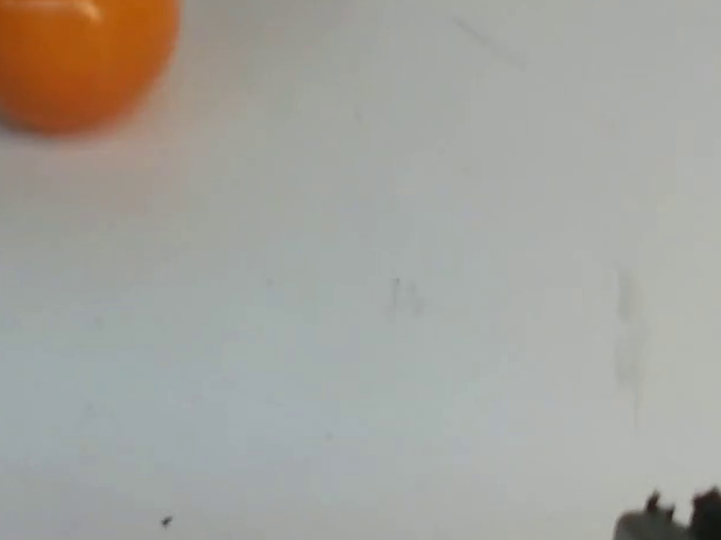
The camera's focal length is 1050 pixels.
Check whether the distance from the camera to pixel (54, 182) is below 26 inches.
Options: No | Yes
Yes
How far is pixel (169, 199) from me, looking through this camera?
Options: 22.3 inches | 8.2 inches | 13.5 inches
13.5 inches
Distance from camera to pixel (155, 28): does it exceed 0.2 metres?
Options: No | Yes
Yes
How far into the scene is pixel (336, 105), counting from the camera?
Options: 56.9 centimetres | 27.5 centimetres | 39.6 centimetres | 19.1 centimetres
39.6 centimetres
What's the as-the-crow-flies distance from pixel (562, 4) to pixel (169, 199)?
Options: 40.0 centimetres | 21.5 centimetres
21.5 centimetres
